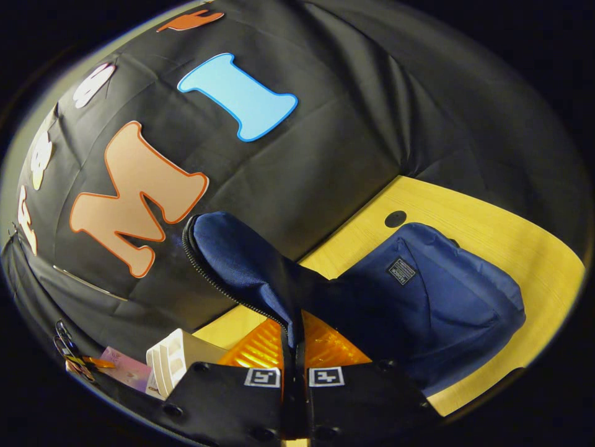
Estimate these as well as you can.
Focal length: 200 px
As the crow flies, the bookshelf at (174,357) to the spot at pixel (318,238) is 51.5 cm.
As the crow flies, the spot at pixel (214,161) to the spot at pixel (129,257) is 36.7 cm.
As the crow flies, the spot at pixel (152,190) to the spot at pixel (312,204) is 38.2 cm.
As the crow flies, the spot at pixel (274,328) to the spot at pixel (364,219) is 43.8 cm.
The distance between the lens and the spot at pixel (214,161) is 38.0 cm.
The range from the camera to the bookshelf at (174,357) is 28.8 cm.
